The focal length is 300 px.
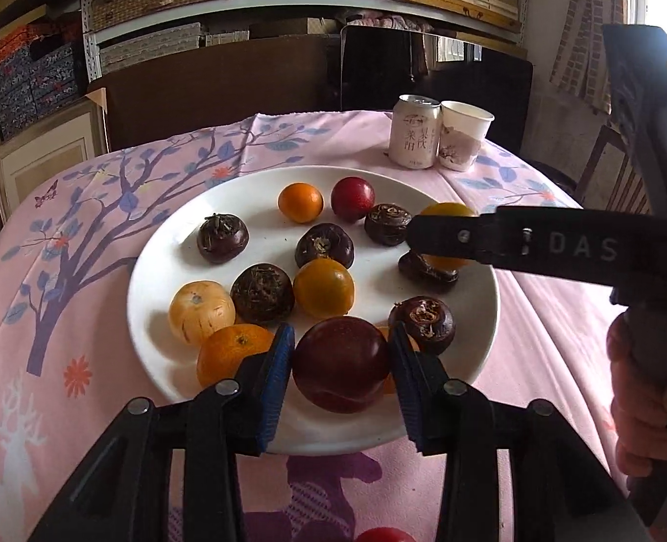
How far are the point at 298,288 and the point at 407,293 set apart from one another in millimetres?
82

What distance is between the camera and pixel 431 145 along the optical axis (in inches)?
13.52

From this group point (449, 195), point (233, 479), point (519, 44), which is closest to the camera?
point (233, 479)

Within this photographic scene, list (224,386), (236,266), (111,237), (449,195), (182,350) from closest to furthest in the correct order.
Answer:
(224,386) < (182,350) < (236,266) < (111,237) < (449,195)

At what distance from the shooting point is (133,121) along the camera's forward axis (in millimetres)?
793

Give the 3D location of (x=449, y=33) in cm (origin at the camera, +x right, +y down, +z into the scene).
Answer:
(48.2, -98.4, 89.4)

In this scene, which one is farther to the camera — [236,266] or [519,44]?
[519,44]

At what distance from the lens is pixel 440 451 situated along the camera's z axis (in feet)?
0.214

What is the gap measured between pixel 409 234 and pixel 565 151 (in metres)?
1.491

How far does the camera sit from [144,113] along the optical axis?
79.6 centimetres

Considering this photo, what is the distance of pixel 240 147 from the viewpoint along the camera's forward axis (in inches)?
15.21

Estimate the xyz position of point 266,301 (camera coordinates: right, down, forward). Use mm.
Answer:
(-40, 19, 176)

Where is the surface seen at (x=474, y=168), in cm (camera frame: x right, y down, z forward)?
(19.7, -14.1, 37.0)

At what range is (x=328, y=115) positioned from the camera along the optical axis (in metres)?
0.491

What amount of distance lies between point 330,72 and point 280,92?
196 mm

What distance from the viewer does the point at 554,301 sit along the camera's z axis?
208 millimetres

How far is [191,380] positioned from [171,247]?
0.377 feet

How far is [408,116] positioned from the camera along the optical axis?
1.047ft

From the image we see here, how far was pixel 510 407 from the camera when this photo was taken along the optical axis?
72 mm

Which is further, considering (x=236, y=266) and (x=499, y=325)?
(x=236, y=266)

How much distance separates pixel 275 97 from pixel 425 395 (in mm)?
1083

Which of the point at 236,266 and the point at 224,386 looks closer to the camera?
the point at 224,386

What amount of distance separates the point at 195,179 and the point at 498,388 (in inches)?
14.87
